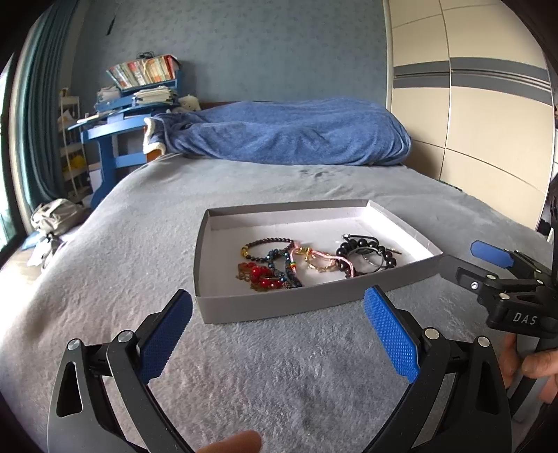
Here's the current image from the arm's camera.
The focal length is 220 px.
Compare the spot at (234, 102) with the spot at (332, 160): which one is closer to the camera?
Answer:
the spot at (332, 160)
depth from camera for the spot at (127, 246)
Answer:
about 265 millimetres
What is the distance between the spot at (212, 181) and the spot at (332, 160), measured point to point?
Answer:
about 618 millimetres
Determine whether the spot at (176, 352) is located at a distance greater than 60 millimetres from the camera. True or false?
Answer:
true
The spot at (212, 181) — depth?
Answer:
about 586 millimetres
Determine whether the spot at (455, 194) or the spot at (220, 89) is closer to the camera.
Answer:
the spot at (455, 194)
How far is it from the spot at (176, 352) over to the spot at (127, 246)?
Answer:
about 203 millimetres
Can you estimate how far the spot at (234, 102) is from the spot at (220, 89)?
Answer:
about 173 millimetres
